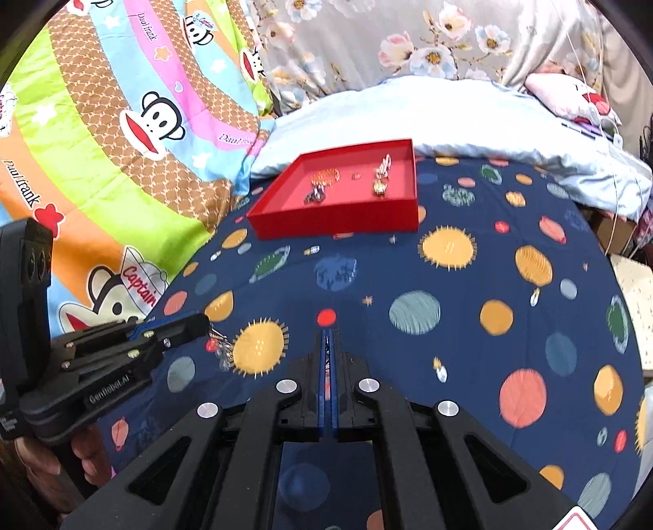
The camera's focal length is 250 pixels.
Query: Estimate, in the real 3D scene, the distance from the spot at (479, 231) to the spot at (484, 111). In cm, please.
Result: 60.1
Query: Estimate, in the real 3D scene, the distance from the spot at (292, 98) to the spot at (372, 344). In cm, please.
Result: 131.8
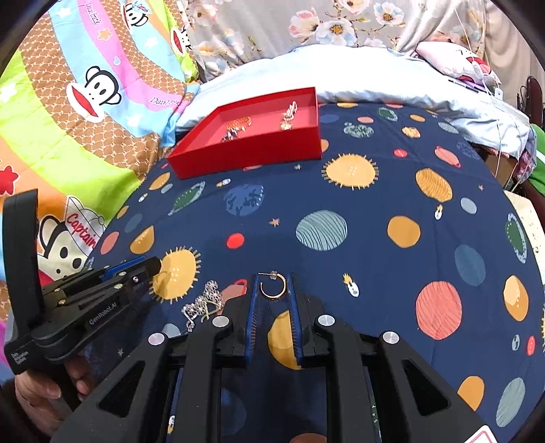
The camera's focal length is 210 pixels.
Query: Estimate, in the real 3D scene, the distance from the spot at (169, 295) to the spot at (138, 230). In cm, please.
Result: 14.8
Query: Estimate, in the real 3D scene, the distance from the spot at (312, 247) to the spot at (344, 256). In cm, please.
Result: 3.1
